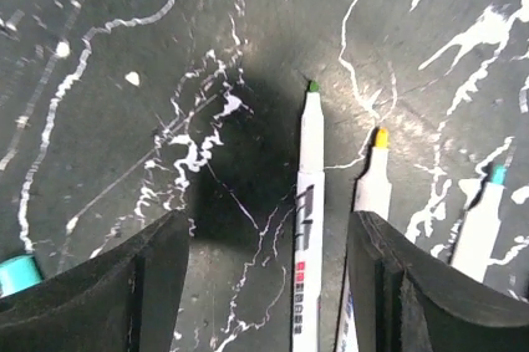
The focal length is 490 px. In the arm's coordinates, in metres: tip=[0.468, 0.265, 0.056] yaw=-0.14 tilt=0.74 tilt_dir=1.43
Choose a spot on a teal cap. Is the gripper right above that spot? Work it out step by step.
Teal cap: pixel (18, 274)
Spot straight below the gripper: (270, 194)
Gap right in the picture ~ -0.095 m
Gap up in the picture ~ -0.029 m
Picture right, in the arm's axes = (cos(yaw), sin(yaw)) = (cos(-0.14), sin(-0.14)) = (0.990, -0.140)
Picture up, in the arm's axes = (-sin(yaw), cos(yaw)) = (0.140, 0.990)
Move = gap right * picture right + gap up * picture up = -0.095 * (0.990, -0.140) + (-0.029) * (0.140, 0.990) = (-0.098, -0.015) m
Target = tip + move = (0.468, 0.265) + (-0.098, -0.015) = (0.370, 0.250) m
Length of the move = sqrt((-0.098)**2 + (-0.015)**2) = 0.099 m
Lined up (within 0.02 m)? 0.099 >= 0.02, so no
